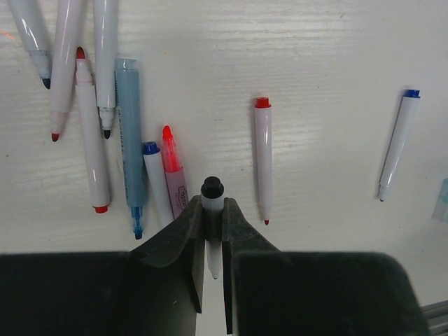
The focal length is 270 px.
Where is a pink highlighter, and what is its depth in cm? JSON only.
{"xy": [175, 176], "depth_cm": 16.1}
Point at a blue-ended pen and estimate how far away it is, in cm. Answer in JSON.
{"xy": [127, 73], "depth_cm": 13.5}
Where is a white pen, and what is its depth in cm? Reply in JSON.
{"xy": [29, 24], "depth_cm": 12.1}
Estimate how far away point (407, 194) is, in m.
0.22
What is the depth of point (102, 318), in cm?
3.4
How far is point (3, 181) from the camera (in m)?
0.14
